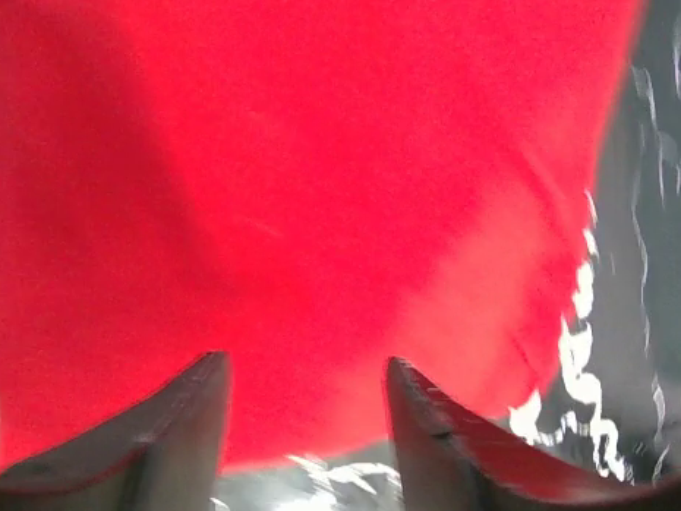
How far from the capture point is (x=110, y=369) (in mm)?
193

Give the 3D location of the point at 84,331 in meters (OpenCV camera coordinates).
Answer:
(-0.088, 0.026, 0.189)

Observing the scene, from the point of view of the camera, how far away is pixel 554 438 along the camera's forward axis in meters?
0.32

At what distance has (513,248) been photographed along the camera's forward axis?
0.837 ft

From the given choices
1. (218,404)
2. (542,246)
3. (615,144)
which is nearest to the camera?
(218,404)

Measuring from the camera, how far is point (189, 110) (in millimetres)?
185

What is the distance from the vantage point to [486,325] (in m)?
0.26

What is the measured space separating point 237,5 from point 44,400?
145mm

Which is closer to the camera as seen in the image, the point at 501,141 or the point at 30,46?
the point at 30,46

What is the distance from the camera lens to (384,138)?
21.5 centimetres

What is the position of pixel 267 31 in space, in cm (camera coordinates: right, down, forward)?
(-2.4, -7.2, 18.9)

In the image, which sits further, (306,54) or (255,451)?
(255,451)

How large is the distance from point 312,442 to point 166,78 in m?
0.15

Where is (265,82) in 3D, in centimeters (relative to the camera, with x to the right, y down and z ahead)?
(-2.5, -5.7, 19.3)

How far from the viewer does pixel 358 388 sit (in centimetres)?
23.7

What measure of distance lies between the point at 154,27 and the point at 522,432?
10.16 inches

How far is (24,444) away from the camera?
0.610 ft

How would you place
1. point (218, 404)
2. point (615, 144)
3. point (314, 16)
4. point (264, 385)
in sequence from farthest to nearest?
point (615, 144), point (264, 385), point (314, 16), point (218, 404)

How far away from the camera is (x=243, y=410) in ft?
0.71

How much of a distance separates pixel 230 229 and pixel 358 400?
0.305ft

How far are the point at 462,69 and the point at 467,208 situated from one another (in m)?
0.05

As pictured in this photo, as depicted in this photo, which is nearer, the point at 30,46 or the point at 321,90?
the point at 30,46

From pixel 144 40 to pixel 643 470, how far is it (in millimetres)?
377
